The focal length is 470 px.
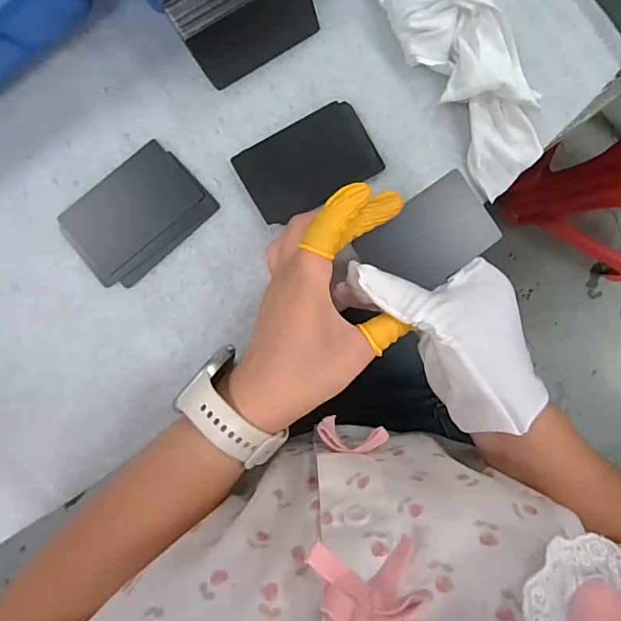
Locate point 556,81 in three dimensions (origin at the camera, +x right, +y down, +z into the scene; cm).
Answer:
(18.2, -16.9, 30.8)

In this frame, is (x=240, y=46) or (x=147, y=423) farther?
(x=147, y=423)

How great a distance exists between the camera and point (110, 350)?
345 mm

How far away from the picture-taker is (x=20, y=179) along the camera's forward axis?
1.087 feet

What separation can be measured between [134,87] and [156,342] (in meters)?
0.18

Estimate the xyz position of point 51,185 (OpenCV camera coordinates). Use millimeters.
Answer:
(-175, -89, 331)

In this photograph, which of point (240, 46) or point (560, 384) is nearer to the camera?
point (240, 46)

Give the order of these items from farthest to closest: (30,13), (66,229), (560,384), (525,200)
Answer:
(560,384), (525,200), (66,229), (30,13)

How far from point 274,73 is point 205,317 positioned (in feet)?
0.58

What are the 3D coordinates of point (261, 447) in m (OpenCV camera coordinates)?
(-0.025, 0.072, 0.279)

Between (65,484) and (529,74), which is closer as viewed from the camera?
(529,74)

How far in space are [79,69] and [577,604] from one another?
1.310 feet

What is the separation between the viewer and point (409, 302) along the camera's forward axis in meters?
0.27

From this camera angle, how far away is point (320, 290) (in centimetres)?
24.8

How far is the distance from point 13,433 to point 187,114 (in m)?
0.25

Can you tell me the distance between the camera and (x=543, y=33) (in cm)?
30.3

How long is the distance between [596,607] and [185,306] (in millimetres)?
273

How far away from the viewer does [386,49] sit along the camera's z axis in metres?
0.31

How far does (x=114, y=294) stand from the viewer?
340 millimetres

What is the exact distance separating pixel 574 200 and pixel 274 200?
0.76 metres

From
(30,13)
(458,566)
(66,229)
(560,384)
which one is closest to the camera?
(458,566)

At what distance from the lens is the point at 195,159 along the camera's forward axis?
326 millimetres

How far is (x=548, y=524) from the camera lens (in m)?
0.22
